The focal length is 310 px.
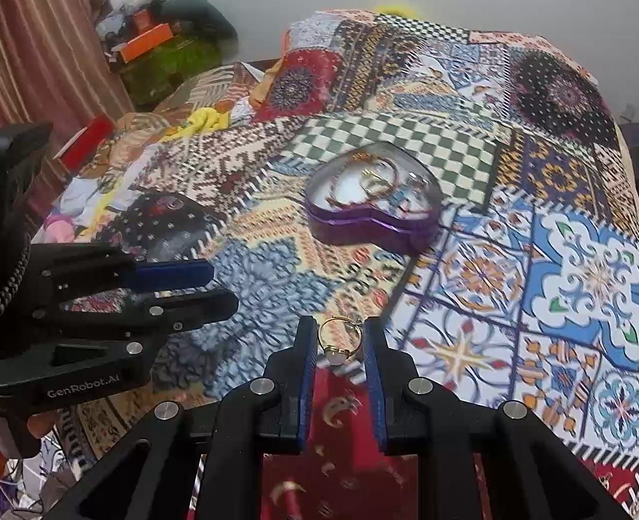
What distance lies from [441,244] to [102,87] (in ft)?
6.54

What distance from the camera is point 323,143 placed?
0.30 metres

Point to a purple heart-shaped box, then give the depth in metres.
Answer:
(375,199), 0.222 metres

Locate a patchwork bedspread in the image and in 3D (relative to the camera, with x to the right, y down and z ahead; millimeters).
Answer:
[571, 279], at (186, 16, 174)

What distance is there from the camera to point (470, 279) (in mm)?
192

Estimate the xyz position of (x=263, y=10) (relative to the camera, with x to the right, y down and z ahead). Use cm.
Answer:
(-30.9, -127.6, 120.3)

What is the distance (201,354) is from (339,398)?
0.09 m

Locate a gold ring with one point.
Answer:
(339, 338)

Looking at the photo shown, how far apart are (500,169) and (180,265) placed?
0.28 m

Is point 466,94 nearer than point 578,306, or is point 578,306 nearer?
point 578,306

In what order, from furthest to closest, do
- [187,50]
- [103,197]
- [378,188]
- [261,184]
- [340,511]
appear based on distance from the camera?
[187,50] > [103,197] > [261,184] > [378,188] > [340,511]

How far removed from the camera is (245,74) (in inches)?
35.79

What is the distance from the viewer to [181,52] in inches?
48.51

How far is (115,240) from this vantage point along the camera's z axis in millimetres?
270

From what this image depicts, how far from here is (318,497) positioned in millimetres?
99

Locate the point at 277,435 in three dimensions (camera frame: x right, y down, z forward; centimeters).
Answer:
(-1.1, 4.3, 6.7)

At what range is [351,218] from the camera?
0.21 metres

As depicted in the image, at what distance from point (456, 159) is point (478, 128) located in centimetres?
6.2

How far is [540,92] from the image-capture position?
0.43m

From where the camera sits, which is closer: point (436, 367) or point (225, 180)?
point (436, 367)
